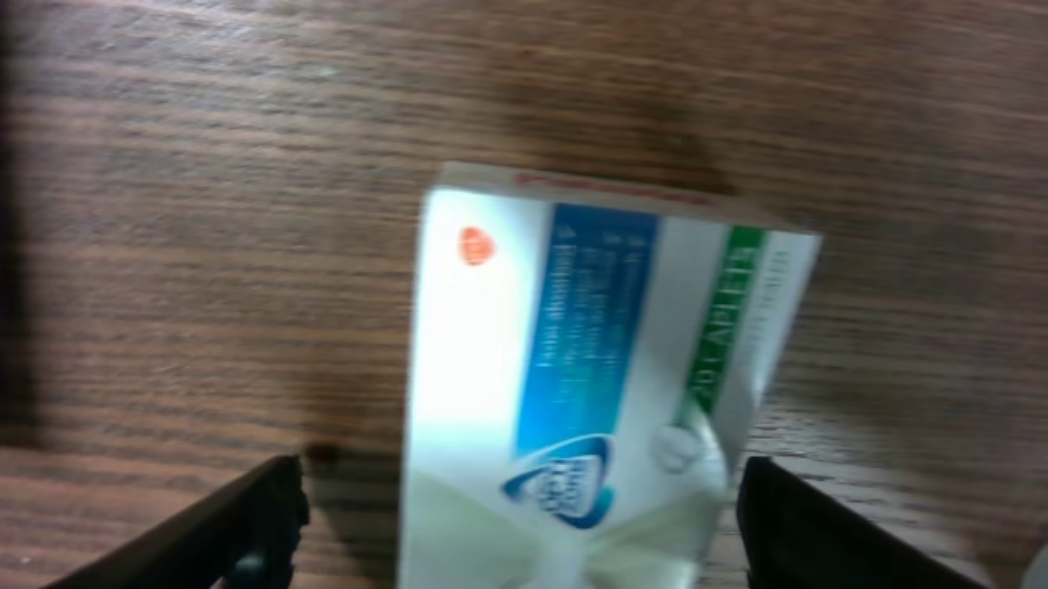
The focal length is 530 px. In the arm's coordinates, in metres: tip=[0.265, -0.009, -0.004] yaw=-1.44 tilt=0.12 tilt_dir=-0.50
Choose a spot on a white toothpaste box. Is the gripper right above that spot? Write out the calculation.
White toothpaste box: at (609, 288)
Going straight down, the gripper lands at: (520, 483)
Gap right in the picture ≈ 0.010 m
Gap up in the picture ≈ 0.042 m
Picture right, in the arm's axes = (cos(yaw), sin(yaw)) = (cos(-1.44), sin(-1.44)) = (0.130, -0.991)
Picture up, in the arm's axes = (-sin(yaw), cos(yaw)) = (0.991, 0.130)
Move = gap right × picture right + gap up × picture up = 0.010 × (0.130, -0.991) + 0.042 × (0.991, 0.130) = (0.043, -0.004) m
Goal = tip + move = (0.265, -0.009) + (0.043, -0.004) = (0.308, -0.013) m
Length of the move = √(0.043² + (-0.004)²) = 0.043 m
Lined up (within 0.02 m)? 0.043 ≥ 0.02, so no
